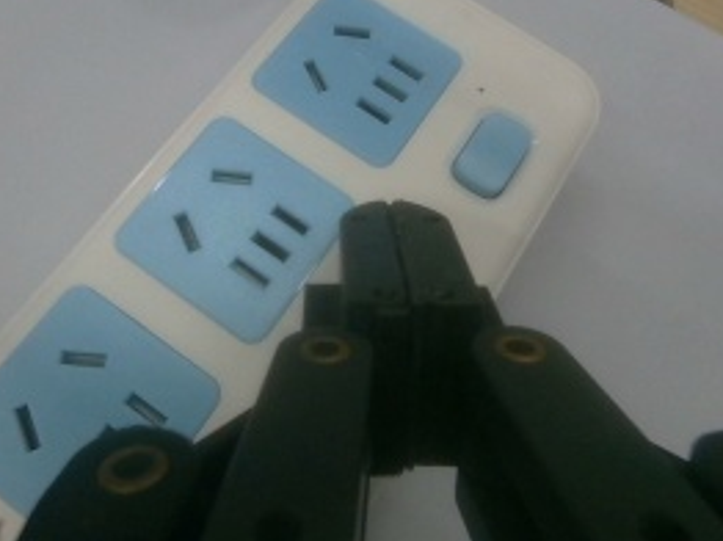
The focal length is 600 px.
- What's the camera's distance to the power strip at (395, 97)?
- Looks like 12.6 cm.
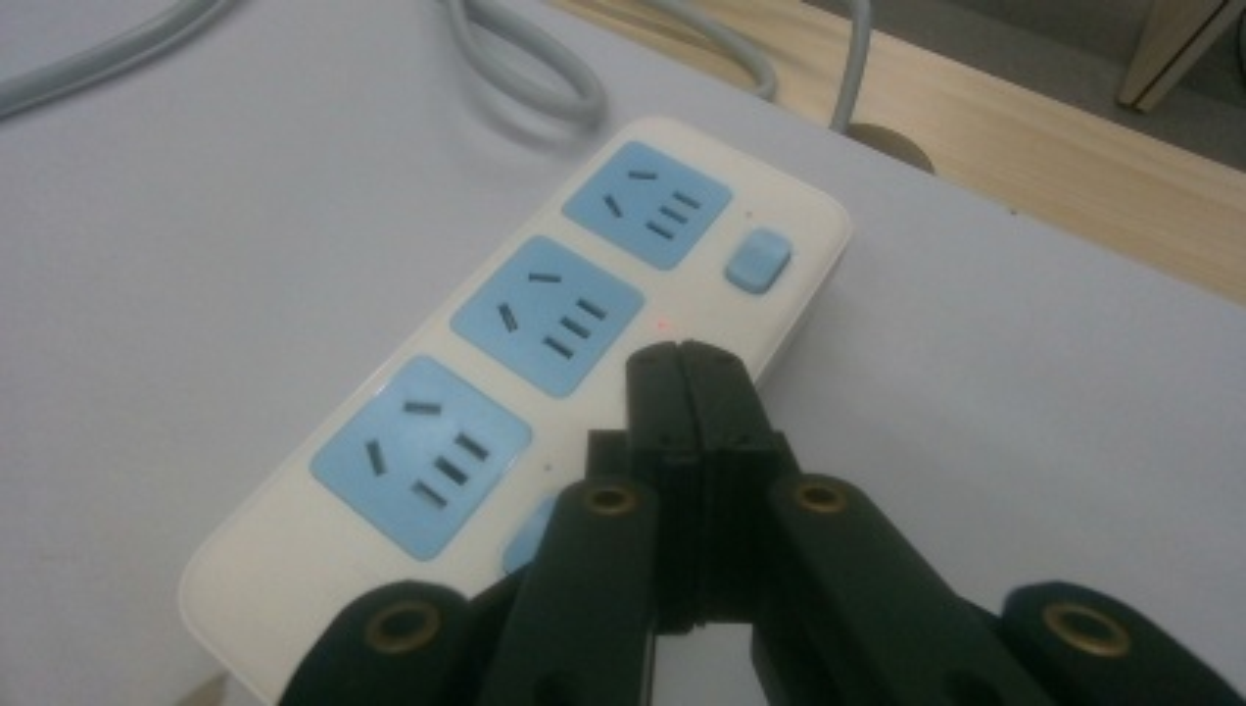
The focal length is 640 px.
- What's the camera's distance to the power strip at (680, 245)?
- Looks like 16.0 cm.
